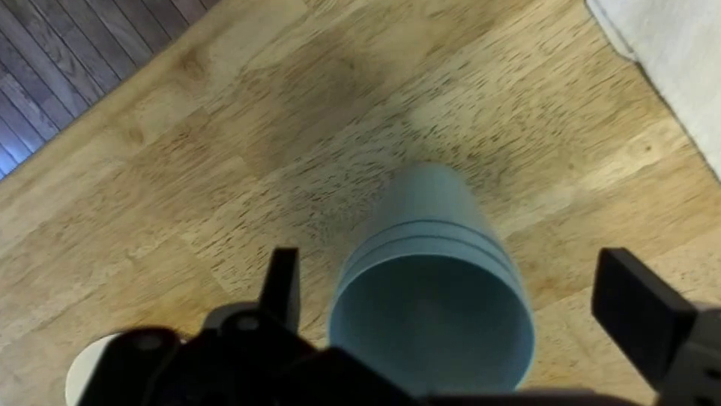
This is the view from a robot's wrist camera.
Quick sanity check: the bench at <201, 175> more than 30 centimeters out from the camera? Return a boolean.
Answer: true
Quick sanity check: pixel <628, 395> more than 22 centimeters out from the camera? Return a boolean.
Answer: true
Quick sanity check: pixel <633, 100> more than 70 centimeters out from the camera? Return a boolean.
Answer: false
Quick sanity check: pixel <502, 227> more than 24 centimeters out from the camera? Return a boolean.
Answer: true
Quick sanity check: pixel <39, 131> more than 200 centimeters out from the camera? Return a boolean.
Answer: false
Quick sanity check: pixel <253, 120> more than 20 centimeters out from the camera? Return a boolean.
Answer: true
